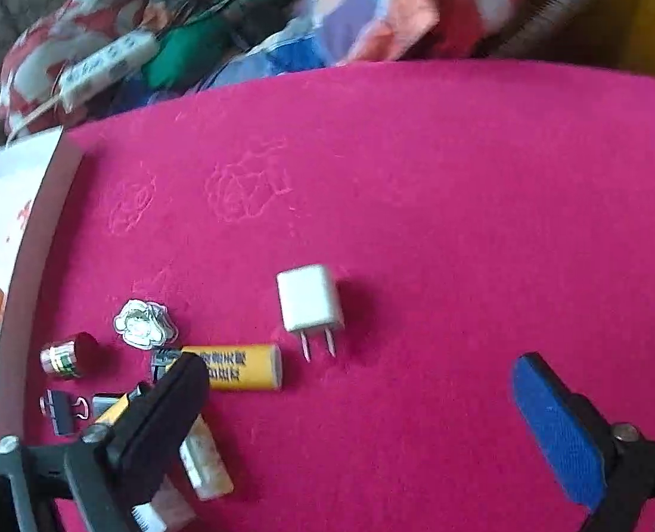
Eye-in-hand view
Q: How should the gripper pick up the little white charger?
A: Grip it by the sides of its white body and avoid bending the two metal prongs.
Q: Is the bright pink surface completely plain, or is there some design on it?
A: It has faint rose-like flower outlines on its upper left part.
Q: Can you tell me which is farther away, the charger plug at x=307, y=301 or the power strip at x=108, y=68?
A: power strip
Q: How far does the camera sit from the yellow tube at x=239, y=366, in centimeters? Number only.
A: 18.0
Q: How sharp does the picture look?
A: Slightly soft and a bit blurry
